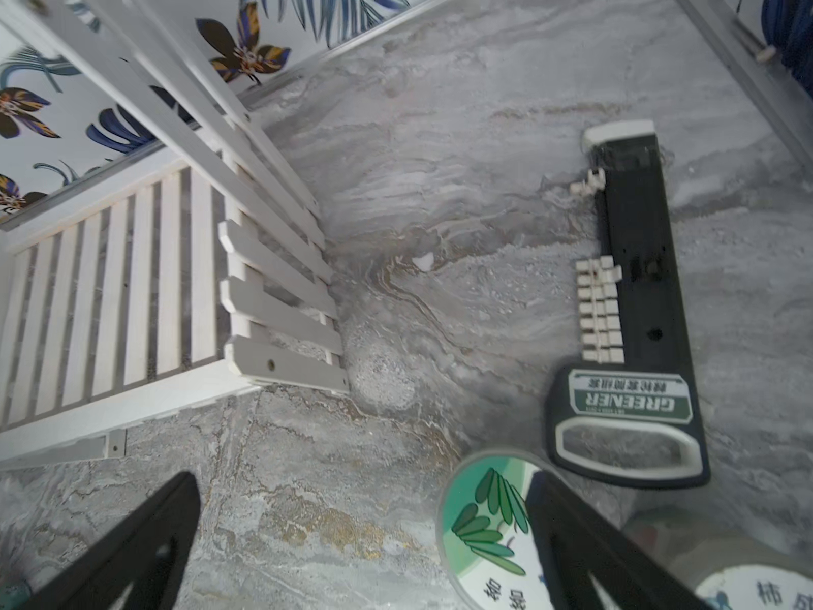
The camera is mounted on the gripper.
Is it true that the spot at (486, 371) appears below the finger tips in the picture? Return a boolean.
False.
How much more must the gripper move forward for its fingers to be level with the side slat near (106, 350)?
Approx. 15.1 centimetres.
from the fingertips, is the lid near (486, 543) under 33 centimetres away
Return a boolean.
True
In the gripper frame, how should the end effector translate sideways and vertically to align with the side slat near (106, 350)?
Left by 20.0 centimetres, then down by 6.1 centimetres.
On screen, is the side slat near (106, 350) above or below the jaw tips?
Above.
